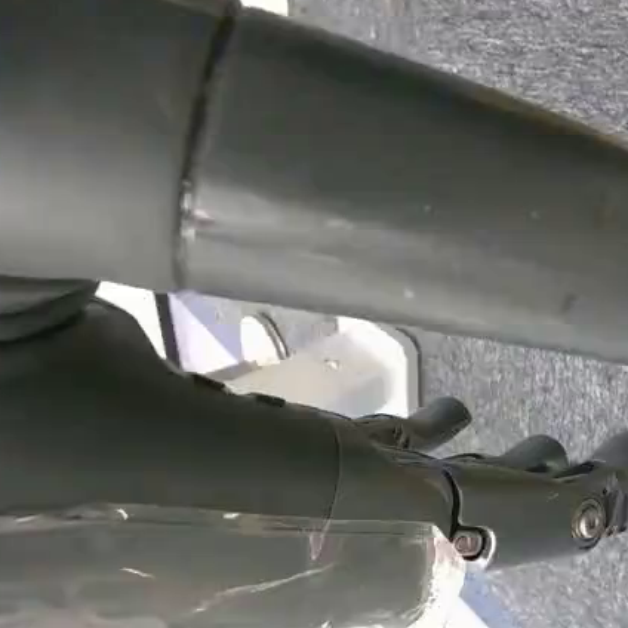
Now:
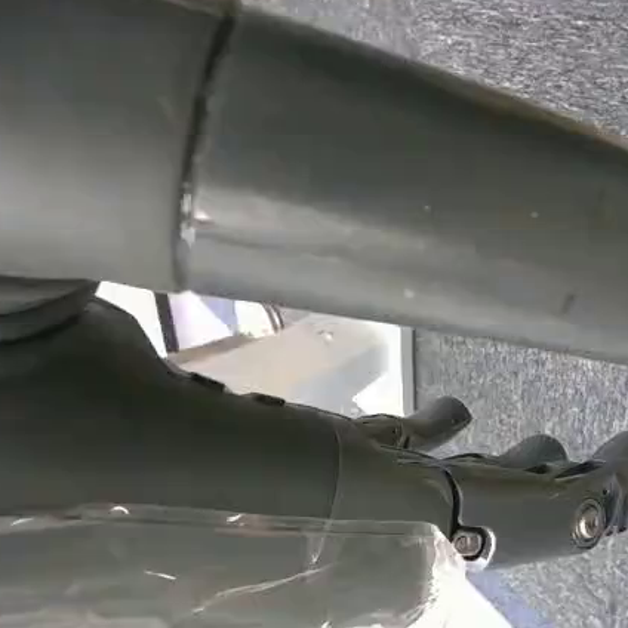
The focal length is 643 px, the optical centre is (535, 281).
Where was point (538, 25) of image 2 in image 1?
[543, 53]
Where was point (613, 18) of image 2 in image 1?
[618, 45]
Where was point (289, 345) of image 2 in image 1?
[295, 371]
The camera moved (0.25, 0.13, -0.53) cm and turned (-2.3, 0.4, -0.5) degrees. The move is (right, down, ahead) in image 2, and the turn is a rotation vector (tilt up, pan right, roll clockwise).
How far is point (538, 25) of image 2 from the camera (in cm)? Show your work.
Match in image 1: (543, 53)
Lens distortion: small
Without the rotation = (543, 53) rotated by (2.3, -0.4, 0.5) degrees = (541, 24)
Disparity in x = 541 − 538 = 3 px, too small to triangulate
Depth ≈ 82.6 cm
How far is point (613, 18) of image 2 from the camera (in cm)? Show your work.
Match in image 1: (618, 45)
Lens distortion: small
Without the rotation = (618, 45) rotated by (2.3, -0.4, 0.5) degrees = (617, 16)
Disparity in x = 617 − 613 = 4 px, too small to triangulate
Depth ≈ 73.9 cm
